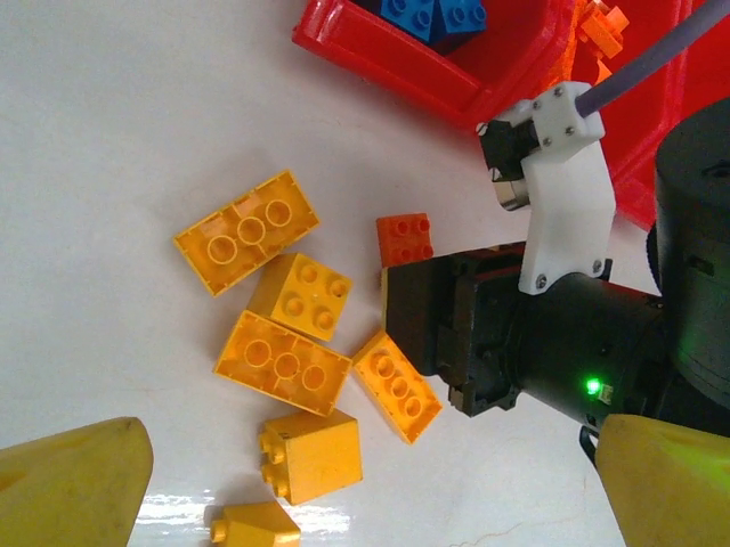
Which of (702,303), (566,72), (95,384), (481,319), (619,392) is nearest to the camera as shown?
(702,303)

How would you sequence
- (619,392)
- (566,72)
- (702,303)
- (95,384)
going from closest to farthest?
1. (702,303)
2. (619,392)
3. (95,384)
4. (566,72)

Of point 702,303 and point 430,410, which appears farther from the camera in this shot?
point 430,410

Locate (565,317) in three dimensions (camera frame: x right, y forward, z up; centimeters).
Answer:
(7.4, 16.6, -1.7)

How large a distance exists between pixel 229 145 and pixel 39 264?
0.098 metres

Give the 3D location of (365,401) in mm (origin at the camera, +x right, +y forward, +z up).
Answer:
(0, 261, -75)

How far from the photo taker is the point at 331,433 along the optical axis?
0.215 metres

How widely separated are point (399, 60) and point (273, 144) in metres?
0.079

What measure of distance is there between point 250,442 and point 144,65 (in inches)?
7.38

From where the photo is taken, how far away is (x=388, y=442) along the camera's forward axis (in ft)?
0.881

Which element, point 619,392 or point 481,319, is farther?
point 481,319

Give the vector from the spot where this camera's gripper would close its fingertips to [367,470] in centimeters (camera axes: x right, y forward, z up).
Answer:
(0.0, 16.7, -8.0)

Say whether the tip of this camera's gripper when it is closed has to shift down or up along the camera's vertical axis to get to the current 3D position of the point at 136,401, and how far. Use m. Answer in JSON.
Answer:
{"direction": "down", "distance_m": 0.023}

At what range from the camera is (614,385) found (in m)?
0.147

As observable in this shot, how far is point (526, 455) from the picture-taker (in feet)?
1.087

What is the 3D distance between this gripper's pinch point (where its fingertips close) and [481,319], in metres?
0.090

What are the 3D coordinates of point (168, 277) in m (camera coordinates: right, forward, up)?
(-0.092, 0.207, -0.002)

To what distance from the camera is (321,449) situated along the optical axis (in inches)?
8.35

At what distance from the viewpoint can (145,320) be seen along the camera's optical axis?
202 millimetres

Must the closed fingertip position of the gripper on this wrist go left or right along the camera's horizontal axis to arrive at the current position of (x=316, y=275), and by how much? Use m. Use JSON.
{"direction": "left", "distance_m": 0.024}

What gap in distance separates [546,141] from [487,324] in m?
0.070

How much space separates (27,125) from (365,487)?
24.3cm

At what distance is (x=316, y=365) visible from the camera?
22.3 cm

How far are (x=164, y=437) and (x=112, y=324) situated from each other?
0.188 feet

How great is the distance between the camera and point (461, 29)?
24.9cm

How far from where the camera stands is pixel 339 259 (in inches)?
9.99
